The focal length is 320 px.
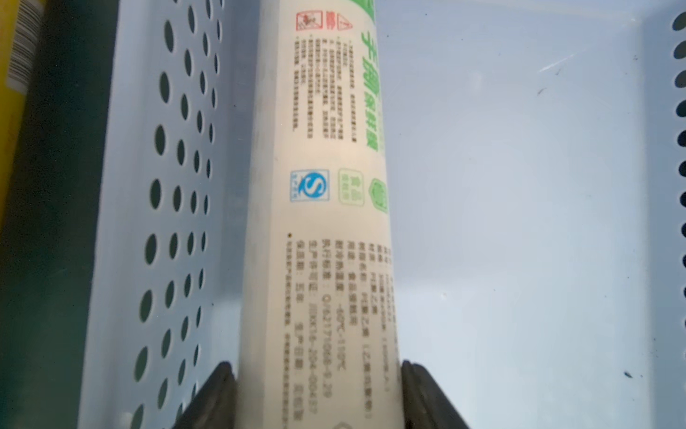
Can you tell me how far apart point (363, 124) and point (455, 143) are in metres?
0.09

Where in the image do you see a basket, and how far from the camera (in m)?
[509, 224], 0.169 m

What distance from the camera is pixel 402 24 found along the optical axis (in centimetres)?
16.4

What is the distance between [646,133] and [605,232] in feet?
0.18

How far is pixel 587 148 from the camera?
0.18 metres

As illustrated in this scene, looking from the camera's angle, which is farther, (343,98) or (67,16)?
(67,16)

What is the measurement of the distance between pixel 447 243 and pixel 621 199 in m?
0.10

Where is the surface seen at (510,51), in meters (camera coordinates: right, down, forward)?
(0.088, -0.081, 0.172)

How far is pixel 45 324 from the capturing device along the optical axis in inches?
5.42

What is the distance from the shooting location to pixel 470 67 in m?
0.17

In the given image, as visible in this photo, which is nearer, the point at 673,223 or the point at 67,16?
the point at 67,16

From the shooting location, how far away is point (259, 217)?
8.9cm

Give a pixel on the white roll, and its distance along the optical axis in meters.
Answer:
(320, 203), 0.086 meters

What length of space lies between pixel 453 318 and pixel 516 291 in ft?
0.12

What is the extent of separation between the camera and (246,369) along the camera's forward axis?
0.267 ft

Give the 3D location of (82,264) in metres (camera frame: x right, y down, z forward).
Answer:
(-0.123, 0.022, 0.141)

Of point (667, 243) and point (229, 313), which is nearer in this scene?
point (229, 313)

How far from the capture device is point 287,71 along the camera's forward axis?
0.09 meters

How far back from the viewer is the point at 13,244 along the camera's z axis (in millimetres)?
137
